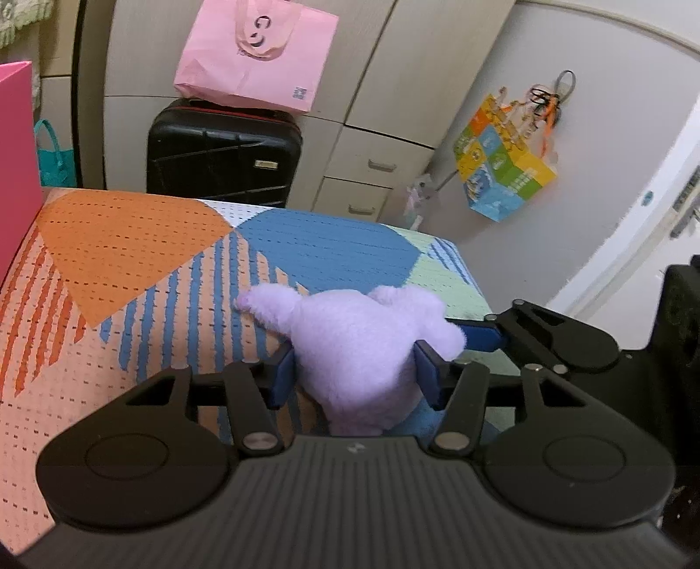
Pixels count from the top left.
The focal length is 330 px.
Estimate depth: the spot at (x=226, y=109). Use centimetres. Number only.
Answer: 64.1
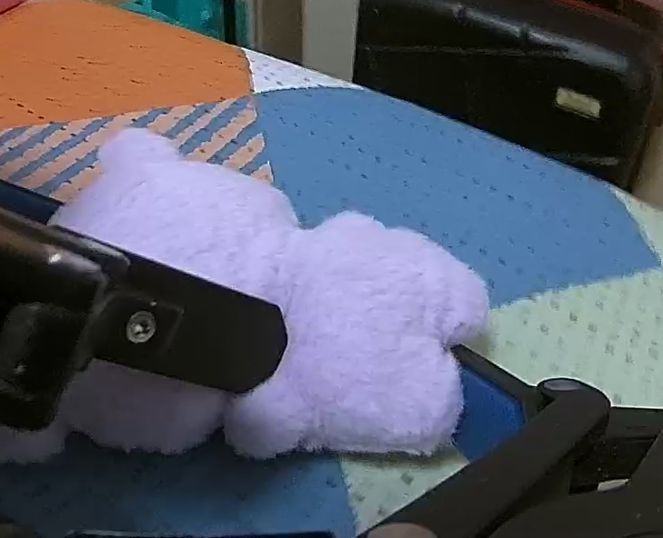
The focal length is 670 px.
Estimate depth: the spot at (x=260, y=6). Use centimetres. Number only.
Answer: 118.4
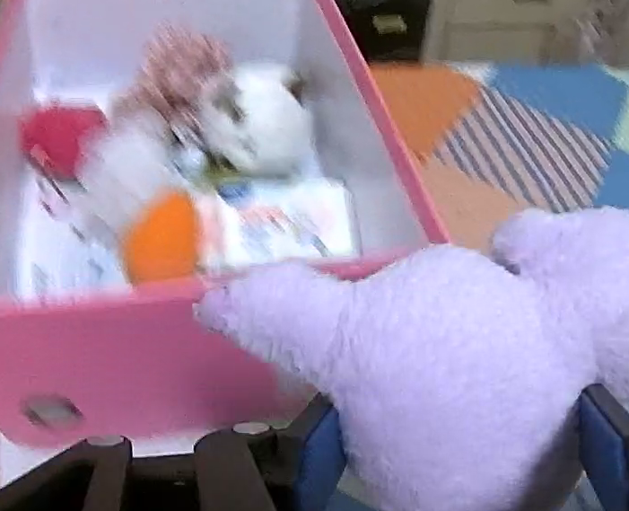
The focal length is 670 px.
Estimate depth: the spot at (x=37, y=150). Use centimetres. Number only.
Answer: 40.0
